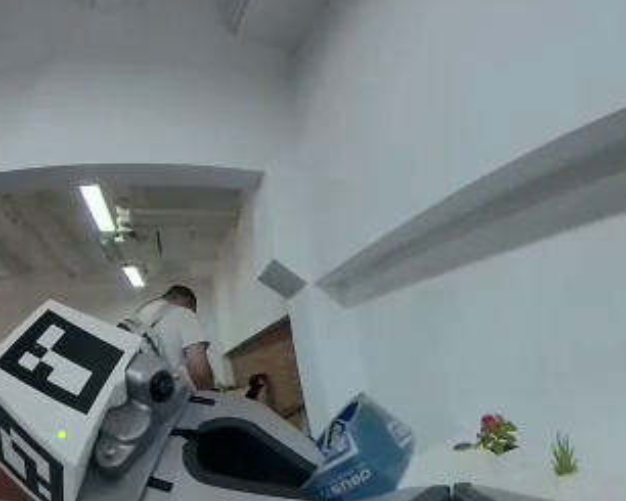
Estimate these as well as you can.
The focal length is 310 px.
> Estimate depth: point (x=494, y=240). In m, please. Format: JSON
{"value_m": 0.76}
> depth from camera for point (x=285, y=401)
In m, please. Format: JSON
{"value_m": 2.90}
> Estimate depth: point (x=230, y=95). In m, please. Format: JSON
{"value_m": 1.82}
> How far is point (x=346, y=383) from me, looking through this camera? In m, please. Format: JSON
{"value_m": 1.44}
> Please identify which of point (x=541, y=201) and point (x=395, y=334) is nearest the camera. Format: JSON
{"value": "point (x=541, y=201)"}
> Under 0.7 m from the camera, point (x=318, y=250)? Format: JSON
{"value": false}
